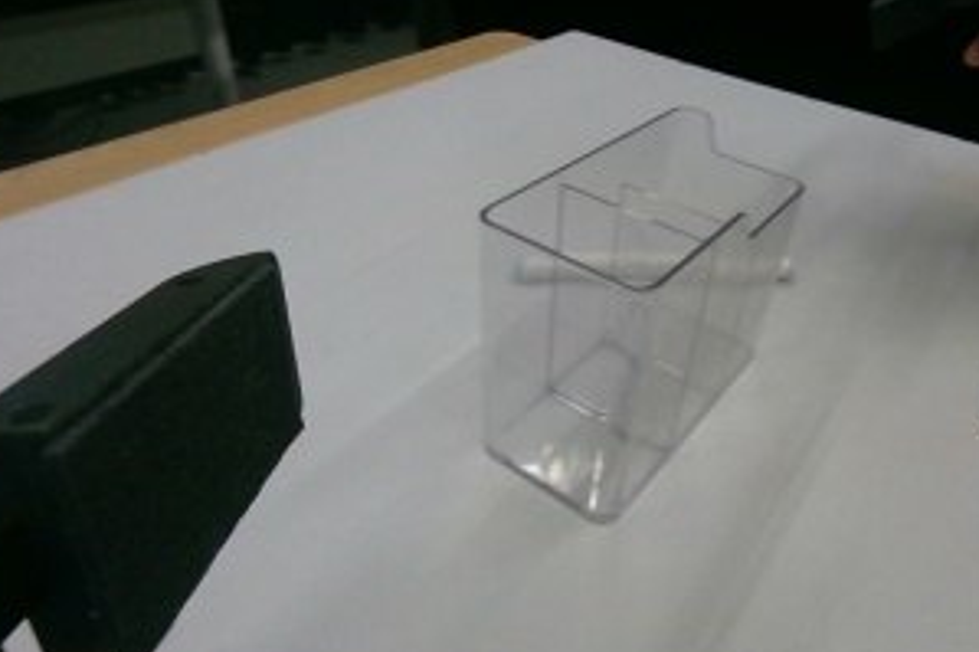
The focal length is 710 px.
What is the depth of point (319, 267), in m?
0.36
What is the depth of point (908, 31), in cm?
36.4
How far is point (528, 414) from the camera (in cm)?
24.6
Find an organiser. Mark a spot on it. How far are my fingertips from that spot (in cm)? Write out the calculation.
Where the fingertips would meet: pixel (656, 321), depth ≈ 11.2 cm
Organiser: pixel (633, 247), depth ≈ 24.4 cm
Ahead = object depth − fingertip depth = 24.4 − 11.2 = 13.2 cm
Right of the fingertips ≈ 0.4 cm
Down from the fingertips ≈ -2.3 cm
Distance = √(ahead² + right² + down²) = √(13.2² + 0.4² + (-2.3)²) = 13.4 cm
